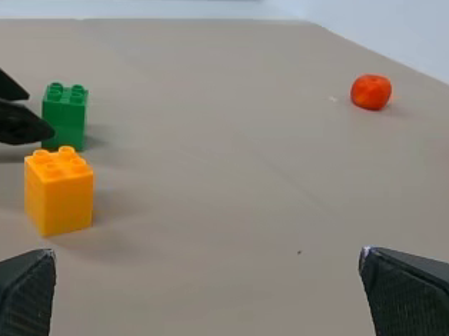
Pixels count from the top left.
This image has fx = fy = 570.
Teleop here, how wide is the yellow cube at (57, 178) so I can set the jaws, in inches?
1.6 inches
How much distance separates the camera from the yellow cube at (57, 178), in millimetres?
310 millimetres
